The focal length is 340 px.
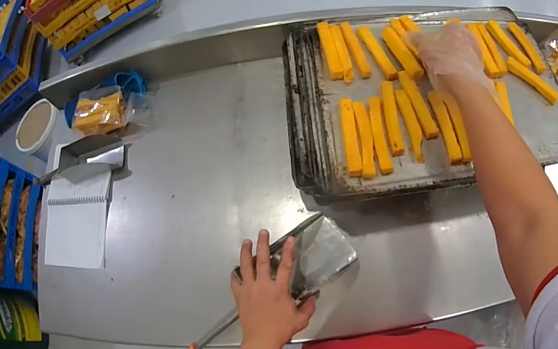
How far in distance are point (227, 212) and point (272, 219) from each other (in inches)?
3.47

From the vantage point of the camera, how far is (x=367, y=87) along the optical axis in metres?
0.525

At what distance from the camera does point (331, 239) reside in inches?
21.88

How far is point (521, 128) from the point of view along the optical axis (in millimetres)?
447

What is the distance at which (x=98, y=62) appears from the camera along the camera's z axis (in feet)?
5.537

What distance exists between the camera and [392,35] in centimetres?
52.8

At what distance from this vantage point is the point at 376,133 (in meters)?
0.468

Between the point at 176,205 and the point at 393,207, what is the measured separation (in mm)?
413

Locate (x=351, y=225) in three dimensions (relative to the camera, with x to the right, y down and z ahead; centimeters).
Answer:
(12.7, 9.1, 57.8)

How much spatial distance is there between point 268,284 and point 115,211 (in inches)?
15.84

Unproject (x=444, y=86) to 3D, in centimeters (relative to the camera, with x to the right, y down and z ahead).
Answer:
(21.5, -11.9, 39.4)

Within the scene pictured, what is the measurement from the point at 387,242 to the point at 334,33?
38.4 cm

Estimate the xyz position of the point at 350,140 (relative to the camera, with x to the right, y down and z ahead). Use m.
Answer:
(0.103, -0.050, 0.475)

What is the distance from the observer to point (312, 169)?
50.3 centimetres

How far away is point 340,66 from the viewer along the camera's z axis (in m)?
0.523

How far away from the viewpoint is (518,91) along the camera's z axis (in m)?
0.468

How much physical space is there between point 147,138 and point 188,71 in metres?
0.179
